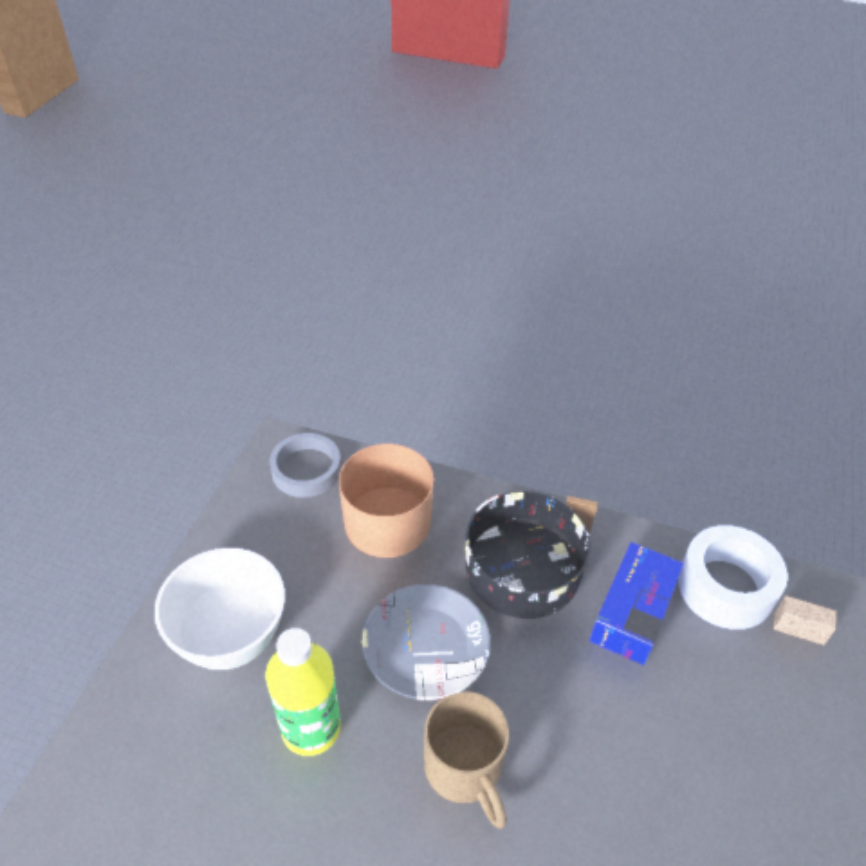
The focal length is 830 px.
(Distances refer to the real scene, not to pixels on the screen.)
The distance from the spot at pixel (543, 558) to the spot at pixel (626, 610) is 13.4 cm.
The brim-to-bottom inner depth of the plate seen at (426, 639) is 1.4 cm.
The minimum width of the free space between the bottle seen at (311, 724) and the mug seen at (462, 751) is 9.2 cm.
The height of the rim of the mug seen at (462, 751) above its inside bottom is 7.1 cm.
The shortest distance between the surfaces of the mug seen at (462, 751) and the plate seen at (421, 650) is 2.7 cm.
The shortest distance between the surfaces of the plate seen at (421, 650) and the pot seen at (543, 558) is 1.6 cm.
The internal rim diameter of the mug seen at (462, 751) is 7.5 cm.
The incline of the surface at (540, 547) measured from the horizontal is 0°.
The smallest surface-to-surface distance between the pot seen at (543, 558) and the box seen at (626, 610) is 3.4 cm.
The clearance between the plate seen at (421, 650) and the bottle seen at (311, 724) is 5.0 cm.
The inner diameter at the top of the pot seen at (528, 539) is 14.0 cm.
